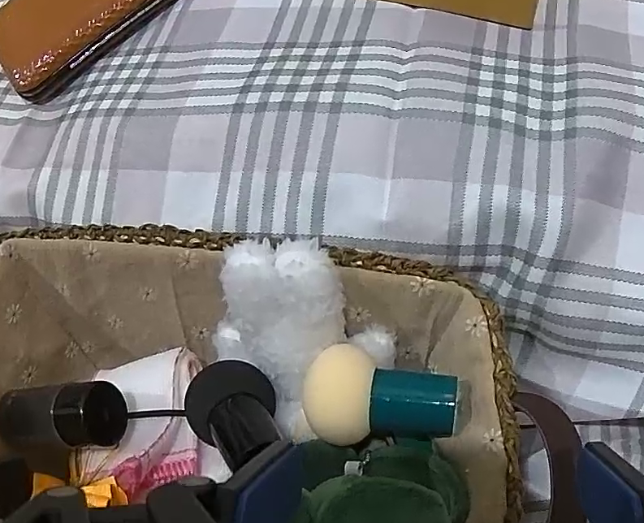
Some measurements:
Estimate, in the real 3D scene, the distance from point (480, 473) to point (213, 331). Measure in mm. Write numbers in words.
one hundred twenty-nine millimetres
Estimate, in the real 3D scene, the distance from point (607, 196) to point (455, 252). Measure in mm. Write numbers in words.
sixty-five millimetres
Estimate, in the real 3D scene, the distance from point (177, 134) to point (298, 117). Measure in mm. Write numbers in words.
fifty-four millimetres
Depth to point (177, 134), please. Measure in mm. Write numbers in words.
two hundred fifty-four millimetres
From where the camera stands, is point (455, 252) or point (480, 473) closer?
point (480, 473)
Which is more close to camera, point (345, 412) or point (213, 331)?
point (345, 412)
